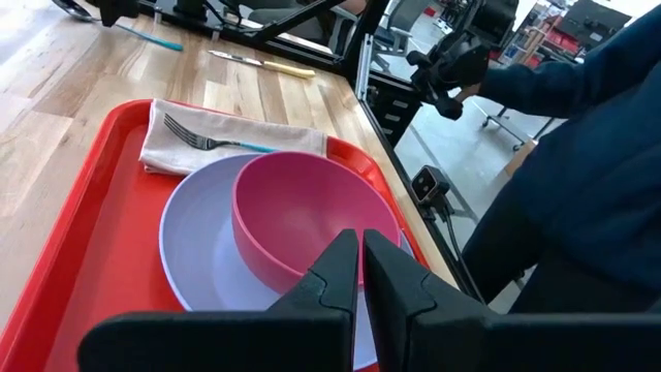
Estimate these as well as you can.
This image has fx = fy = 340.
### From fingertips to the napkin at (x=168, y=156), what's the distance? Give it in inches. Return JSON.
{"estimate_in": 13.0}

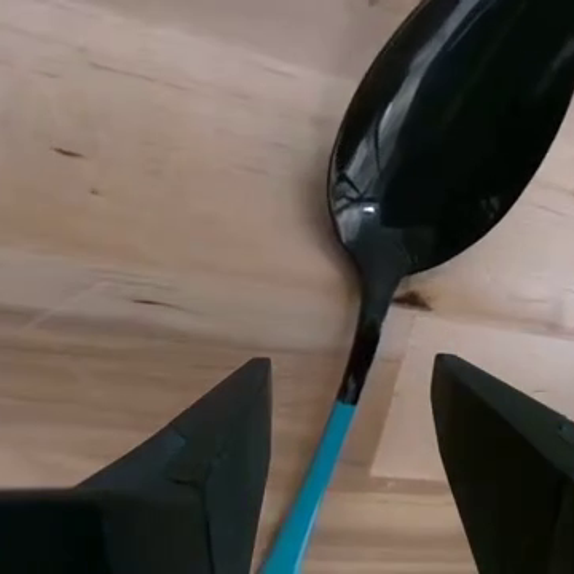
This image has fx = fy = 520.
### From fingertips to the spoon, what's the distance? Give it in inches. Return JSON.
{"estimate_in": 2.4}

